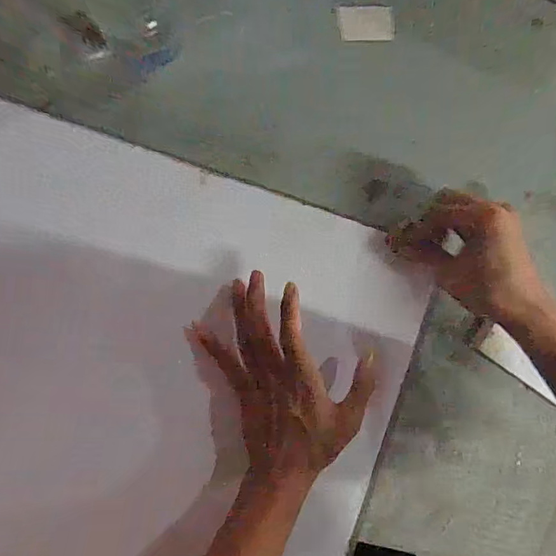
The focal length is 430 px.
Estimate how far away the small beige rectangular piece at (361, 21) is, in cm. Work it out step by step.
Endpoints: (337, 23), (394, 23)
True span ≈ 5.1 cm
Span in the image = 394 − 337 = 57 px
Distance from the camera = focal length × true span ÷ span in the image = 430 × 5.1 ÷ 57 = 38.5 cm
